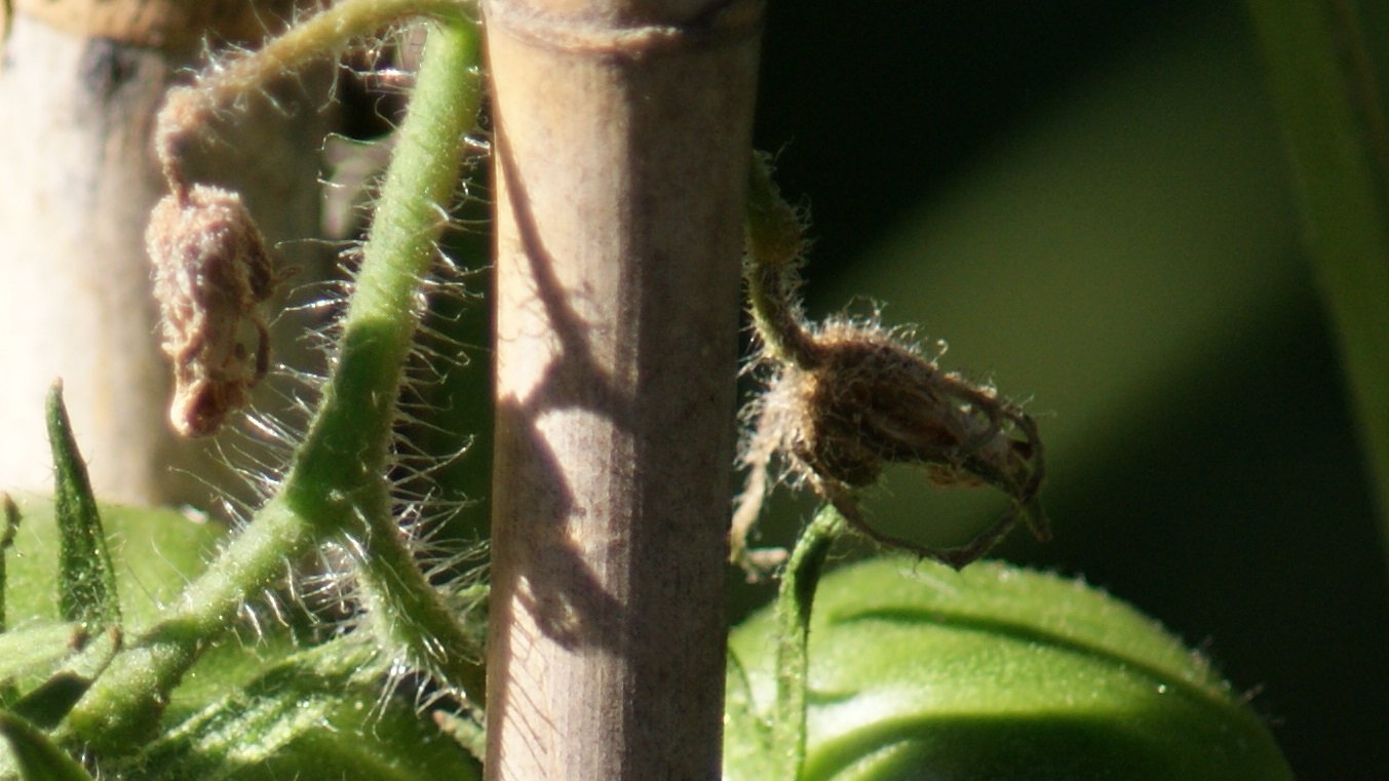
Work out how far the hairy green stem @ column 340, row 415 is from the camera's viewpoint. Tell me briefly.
0.244 m, roughly.
